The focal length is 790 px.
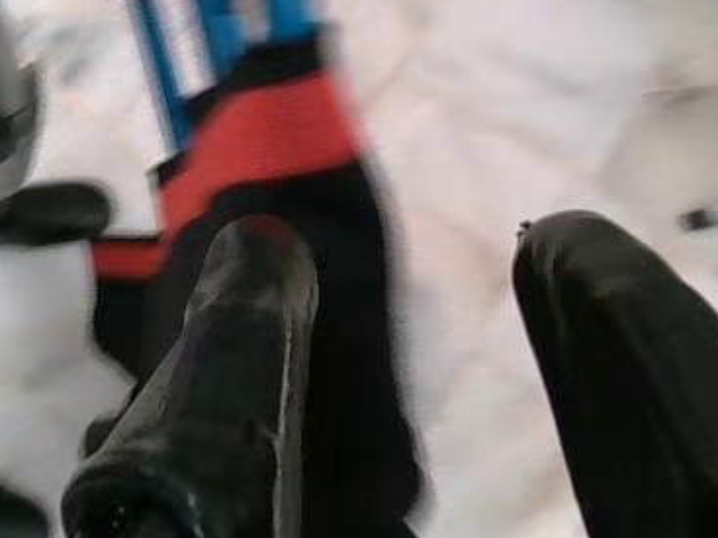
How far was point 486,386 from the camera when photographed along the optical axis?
2.955 ft

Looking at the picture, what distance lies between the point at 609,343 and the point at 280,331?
0.101 ft

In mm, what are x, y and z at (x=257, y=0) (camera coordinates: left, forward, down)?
(19, 142, -50)

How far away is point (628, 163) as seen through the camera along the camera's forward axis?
1006mm

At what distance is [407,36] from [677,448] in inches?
37.97

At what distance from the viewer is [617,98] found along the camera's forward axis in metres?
1.027

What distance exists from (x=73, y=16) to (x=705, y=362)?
939mm

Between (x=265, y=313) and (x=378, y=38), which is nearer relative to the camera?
(x=265, y=313)

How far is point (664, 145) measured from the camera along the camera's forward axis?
1.026 metres

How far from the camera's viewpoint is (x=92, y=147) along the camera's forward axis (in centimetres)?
84.8

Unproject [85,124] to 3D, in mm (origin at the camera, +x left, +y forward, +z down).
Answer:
(305, 852, -161)

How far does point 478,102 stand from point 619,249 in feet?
3.032

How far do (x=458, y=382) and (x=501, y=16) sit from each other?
1.575ft

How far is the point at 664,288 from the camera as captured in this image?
7.6 cm

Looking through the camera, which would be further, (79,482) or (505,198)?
(505,198)

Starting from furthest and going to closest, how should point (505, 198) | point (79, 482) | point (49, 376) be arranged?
1. point (505, 198)
2. point (49, 376)
3. point (79, 482)

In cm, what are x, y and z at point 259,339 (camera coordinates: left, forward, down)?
(0.9, 7.0, 0.6)

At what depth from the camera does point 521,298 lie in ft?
0.337

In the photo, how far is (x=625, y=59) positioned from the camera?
41.21 inches

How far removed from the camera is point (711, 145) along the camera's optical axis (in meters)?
1.043

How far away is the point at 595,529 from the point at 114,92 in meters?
0.875

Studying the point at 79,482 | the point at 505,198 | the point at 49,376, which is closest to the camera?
the point at 79,482
